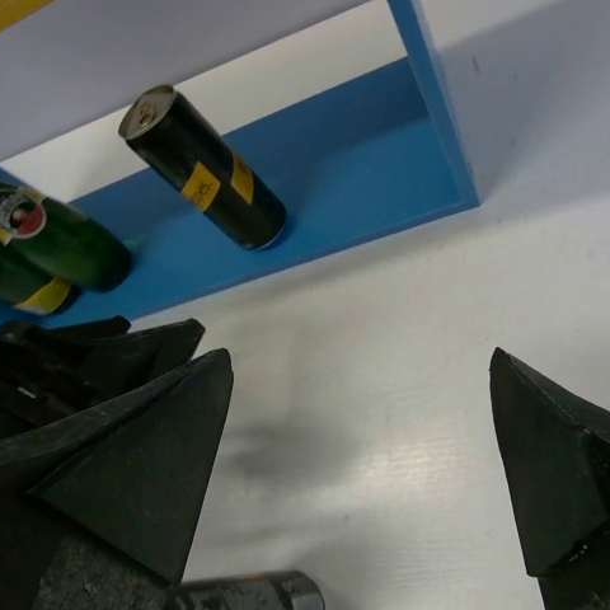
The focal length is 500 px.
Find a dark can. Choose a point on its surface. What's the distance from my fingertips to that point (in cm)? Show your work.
Where the fingertips would meet: pixel (358, 364), depth ≈ 14.9 cm
Dark can: pixel (160, 127), depth ≈ 34.6 cm
Forward = object depth - fingertip depth = 34.6 - 14.9 = 19.7 cm
Right of the fingertips ≈ -14.5 cm
Down from the fingertips ≈ -14.0 cm
Total distance = sqrt(forward^2 + right^2 + down^2) = sqrt(19.7^2 + (-14.5)^2 + (-14.0)^2) = 28.2 cm
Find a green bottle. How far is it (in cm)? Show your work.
Pixel: (48, 231)
Edges: (23, 254), (55, 201)
Span in pixels = sqrt((55 - 23)^2 + (254 - 201)^2) = 62 px
Physical span ≈ 5.6 cm
Depth = focal length * physical span / span in pixels = 500 * 5.6 / 62 = 45.2 cm
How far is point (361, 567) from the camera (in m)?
0.331
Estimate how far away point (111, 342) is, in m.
0.277
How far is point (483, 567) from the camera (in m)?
0.305
